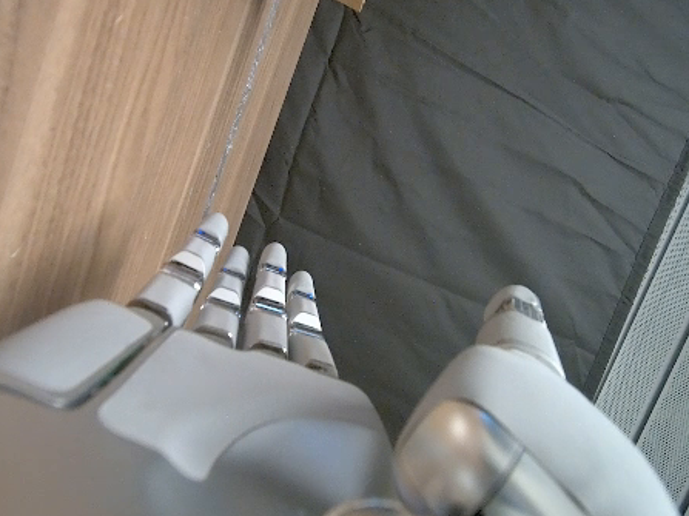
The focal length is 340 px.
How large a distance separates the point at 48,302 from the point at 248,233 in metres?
0.470

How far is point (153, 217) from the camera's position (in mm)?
235

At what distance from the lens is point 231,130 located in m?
0.350

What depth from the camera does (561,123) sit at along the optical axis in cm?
73.8

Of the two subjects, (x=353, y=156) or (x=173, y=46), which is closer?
(x=173, y=46)

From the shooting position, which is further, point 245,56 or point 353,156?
point 353,156

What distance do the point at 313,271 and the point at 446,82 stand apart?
1.367 ft

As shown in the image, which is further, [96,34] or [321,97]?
[321,97]

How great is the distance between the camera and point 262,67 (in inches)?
15.00

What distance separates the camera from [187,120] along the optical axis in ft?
0.782

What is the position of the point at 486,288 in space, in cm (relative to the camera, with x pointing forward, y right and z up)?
(73.5, 28.5, -5.9)

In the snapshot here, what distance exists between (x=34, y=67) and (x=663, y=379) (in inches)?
72.50

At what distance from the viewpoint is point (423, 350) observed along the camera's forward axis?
71.5cm

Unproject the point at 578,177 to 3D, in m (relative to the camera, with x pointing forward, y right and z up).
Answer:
(0.757, 0.470, 0.149)

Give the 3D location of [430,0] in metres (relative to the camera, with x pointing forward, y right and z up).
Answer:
(0.667, 0.155, 0.440)

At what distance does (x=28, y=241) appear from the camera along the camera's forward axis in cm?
12.7

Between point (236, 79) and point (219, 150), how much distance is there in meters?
0.063

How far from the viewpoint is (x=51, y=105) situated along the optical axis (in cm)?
11.8

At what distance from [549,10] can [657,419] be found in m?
1.357

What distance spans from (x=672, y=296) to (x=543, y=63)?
1129 millimetres

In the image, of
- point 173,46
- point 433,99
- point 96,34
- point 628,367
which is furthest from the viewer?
point 628,367

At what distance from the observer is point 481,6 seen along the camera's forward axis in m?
0.686

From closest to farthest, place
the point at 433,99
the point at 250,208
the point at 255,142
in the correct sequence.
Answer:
the point at 255,142 → the point at 250,208 → the point at 433,99
